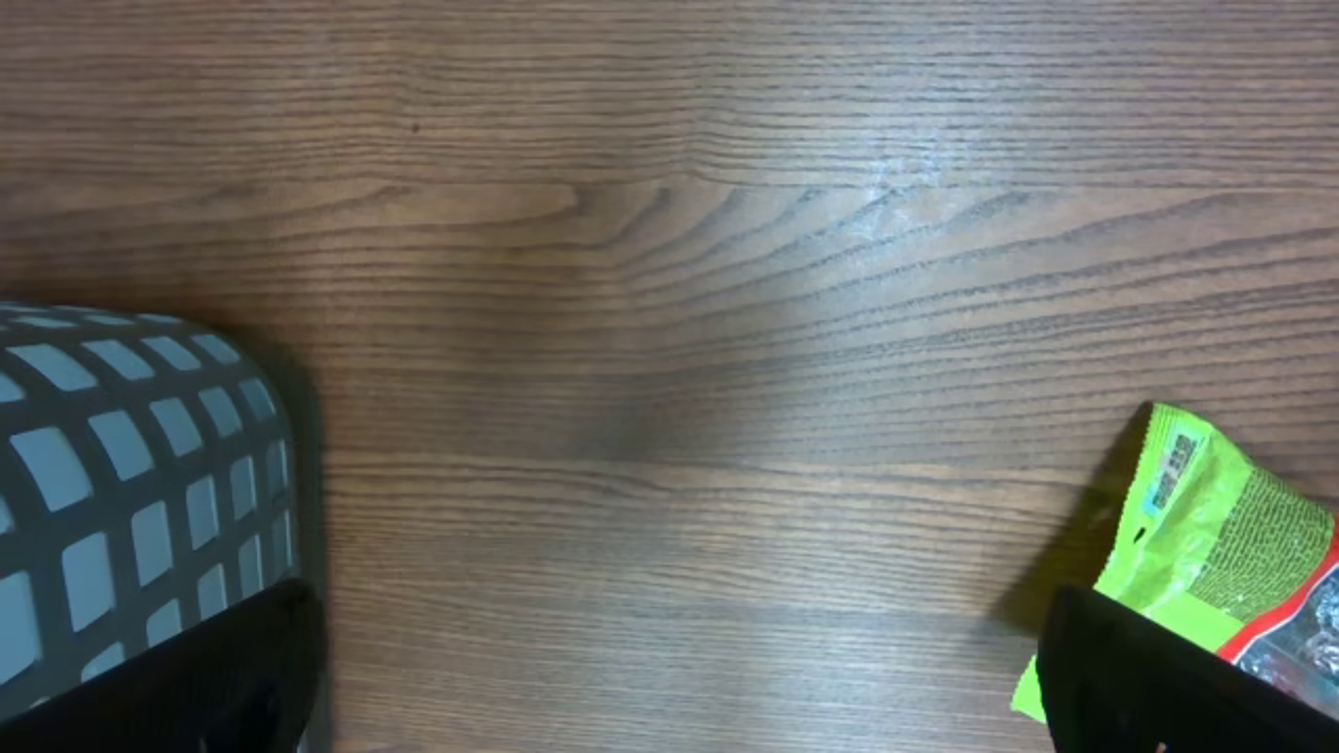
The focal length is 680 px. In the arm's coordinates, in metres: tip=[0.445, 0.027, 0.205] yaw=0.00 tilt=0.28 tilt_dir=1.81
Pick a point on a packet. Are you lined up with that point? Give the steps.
Packet: at (1220, 567)
Where the gripper would land: (702, 368)
Gap right in the image ≈ 0.214 m
Gap up in the image ≈ -0.074 m
Image right, in the arm's axes = (cos(yaw), sin(yaw)) = (cos(0.00), sin(0.00)) = (1.000, 0.000)
Image up, in the arm's axes = (-sin(yaw), cos(yaw)) = (0.000, 1.000)
Move = gap right × image right + gap up × image up = 0.214 × (1.000, 0.000) + (-0.074) × (0.000, 1.000) = (0.214, -0.074) m
Target = tip + move = (0.445, 0.027) + (0.214, -0.074) = (0.659, -0.047) m
Distance to move = √(0.214² + (-0.074)²) = 0.226 m
Lined up (within 0.02 m)? 0.226 ≥ 0.02, so no
